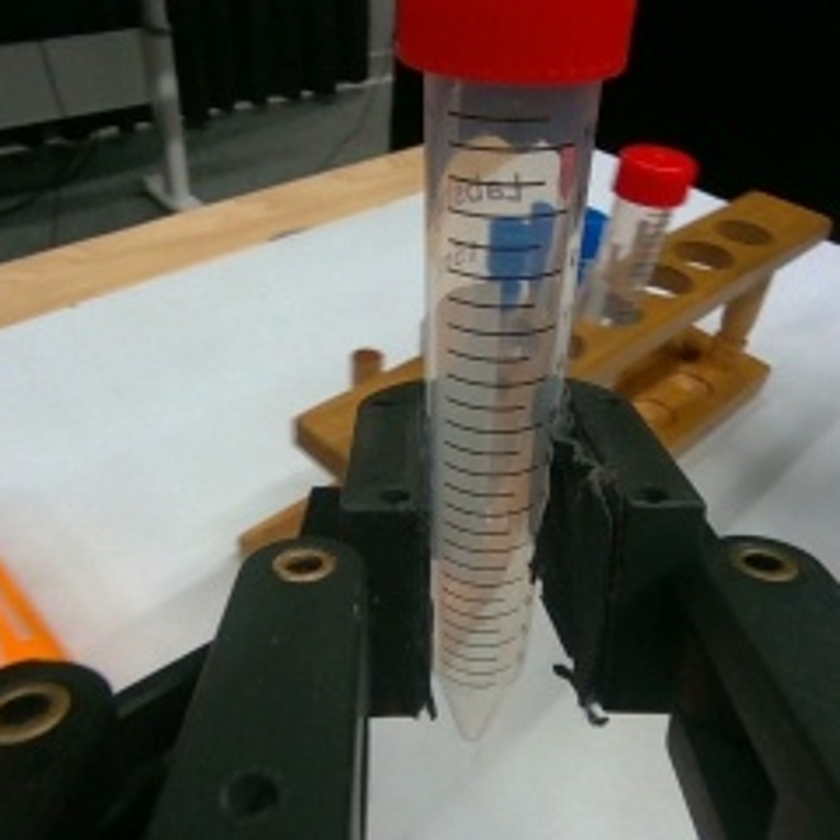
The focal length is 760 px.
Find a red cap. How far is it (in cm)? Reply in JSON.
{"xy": [523, 43], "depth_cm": 6.0}
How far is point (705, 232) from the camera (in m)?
0.28
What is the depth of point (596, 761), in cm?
21.1
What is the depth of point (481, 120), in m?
0.06
